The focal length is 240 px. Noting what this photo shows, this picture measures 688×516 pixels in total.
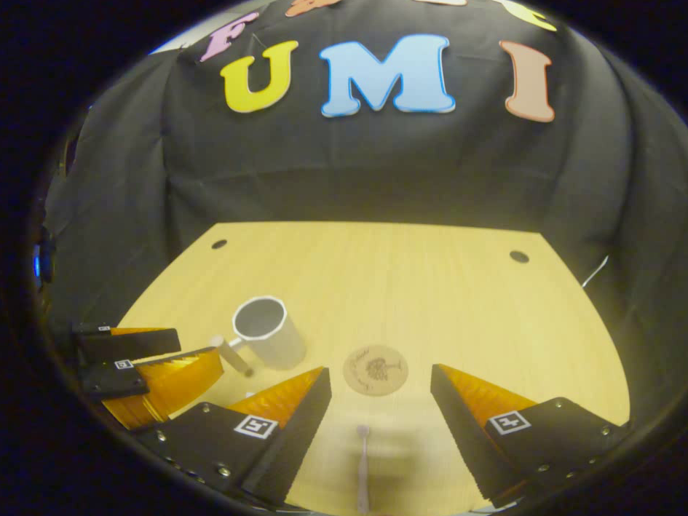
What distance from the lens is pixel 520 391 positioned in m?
0.204

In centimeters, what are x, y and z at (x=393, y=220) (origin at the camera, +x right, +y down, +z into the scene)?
(14.5, -13.0, 69.4)

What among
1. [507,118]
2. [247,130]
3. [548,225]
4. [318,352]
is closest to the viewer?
[318,352]

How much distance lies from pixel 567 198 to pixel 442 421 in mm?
713

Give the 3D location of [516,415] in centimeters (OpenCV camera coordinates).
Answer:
(6.5, 6.8, 5.4)

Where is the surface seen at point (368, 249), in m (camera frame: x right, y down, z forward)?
(0.060, -0.026, 0.597)

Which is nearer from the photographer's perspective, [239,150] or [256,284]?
[256,284]

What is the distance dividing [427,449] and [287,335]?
0.234 meters

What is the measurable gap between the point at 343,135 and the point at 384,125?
11.7 cm

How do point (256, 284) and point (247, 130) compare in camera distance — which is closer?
point (256, 284)

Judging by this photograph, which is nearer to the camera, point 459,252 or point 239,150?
point 459,252

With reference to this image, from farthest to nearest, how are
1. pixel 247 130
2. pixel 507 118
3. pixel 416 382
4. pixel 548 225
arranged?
pixel 247 130 > pixel 548 225 > pixel 507 118 > pixel 416 382

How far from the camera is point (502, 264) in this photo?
1.504ft

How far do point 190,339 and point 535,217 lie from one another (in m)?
0.929

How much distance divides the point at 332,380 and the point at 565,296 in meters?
0.481

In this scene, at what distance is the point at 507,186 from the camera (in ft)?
1.670

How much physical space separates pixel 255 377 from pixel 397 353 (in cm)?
22.0

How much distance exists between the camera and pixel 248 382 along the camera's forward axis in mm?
292

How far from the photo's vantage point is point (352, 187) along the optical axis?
26.34 inches

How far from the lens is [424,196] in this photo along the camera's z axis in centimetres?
61.5

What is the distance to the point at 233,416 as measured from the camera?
68 millimetres

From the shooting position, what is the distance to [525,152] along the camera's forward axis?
429mm

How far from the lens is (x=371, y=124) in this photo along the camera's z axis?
0.530 metres
